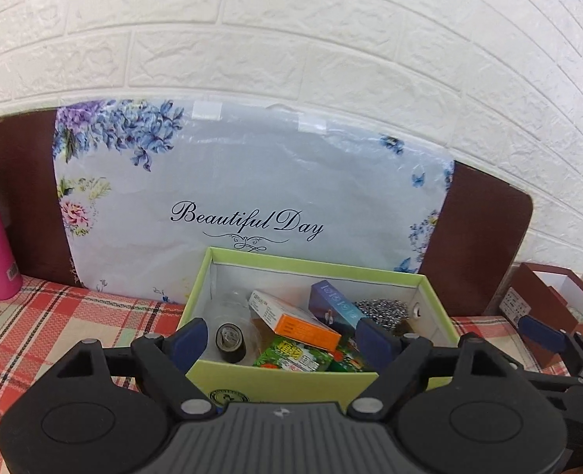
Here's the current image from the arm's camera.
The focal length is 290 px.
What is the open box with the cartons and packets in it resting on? A checked tablecloth
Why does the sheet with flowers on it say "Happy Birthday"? It doesn't say that; the writing on the sheet reads "Beautiful Day".
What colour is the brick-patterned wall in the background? The wall is white.
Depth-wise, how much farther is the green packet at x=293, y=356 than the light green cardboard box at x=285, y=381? About 1.6 inches.
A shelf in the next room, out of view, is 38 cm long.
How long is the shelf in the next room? 38 cm
